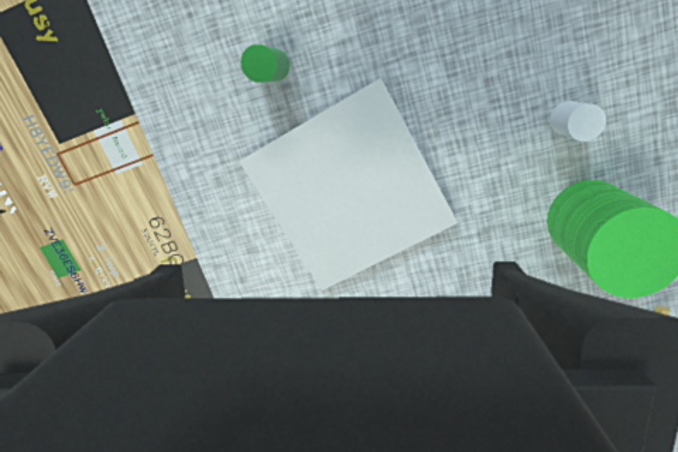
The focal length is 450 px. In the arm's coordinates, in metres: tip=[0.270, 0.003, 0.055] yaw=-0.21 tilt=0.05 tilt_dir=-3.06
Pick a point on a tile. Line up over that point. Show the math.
Tile: pixel (351, 187)
Spot straight below the gripper: (355, 205)
Error right in the image ≈ -0.002 m
Error up in the image ≈ 0.010 m
Image right, in the arm's axes = (cos(yaw), sin(yaw)) = (cos(-0.21), sin(-0.21)) = (0.978, -0.208)
Image up, in the arm's axes = (-sin(yaw), cos(yaw)) = (0.208, 0.978)
Move = error right × image right + error up × image up = -0.002 × (0.978, -0.208) + 0.010 × (0.208, 0.978) = (0.000, 0.010) m
Goal = tip + move = (0.270, 0.003) + (0.000, 0.010) = (0.270, 0.013) m
Length of the move = √(0.000² + 0.010²) = 0.010 m
Lined up to begin with (within 0.02 m)? 0.010 < 0.02, so yes
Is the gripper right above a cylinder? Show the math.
Cylinder: pixel (617, 238)
Spot straight below the gripper: (355, 205)
Error right in the image ≈ 0.113 m
Error up in the image ≈ -0.002 m
Image right, in the arm's axes = (cos(yaw), sin(yaw)) = (cos(-0.21), sin(-0.21)) = (0.978, -0.208)
Image up, in the arm's axes = (-sin(yaw), cos(yaw)) = (0.208, 0.978)
Move = error right × image right + error up × image up = 0.113 × (0.978, -0.208) + (-0.002) × (0.208, 0.978) = (0.110, -0.025) m
Goal = tip + move = (0.270, 0.003) + (0.110, -0.025) = (0.380, -0.022) m
Length of the move = √(0.110² + (-0.025)²) = 0.113 m
Lined up (within 0.02 m)? 0.113 ≥ 0.02, so no
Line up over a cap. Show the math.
Cap: pixel (264, 64)
Spot straight below the gripper: (355, 205)
Error right in the image ≈ -0.037 m
Error up in the image ≈ 0.070 m
Image right, in the arm's axes = (cos(yaw), sin(yaw)) = (cos(-0.21), sin(-0.21)) = (0.978, -0.208)
Image up, in the arm's axes = (-sin(yaw), cos(yaw)) = (0.208, 0.978)
Move = error right × image right + error up × image up = -0.037 × (0.978, -0.208) + 0.070 × (0.208, 0.978) = (-0.022, 0.076) m
Goal = tip + move = (0.270, 0.003) + (-0.022, 0.076) = (0.248, 0.079) m
Length of the move = √((-0.022)² + 0.076²) = 0.079 m
Lined up to begin with (within 0.02 m)? 0.079 ≥ 0.02, so no
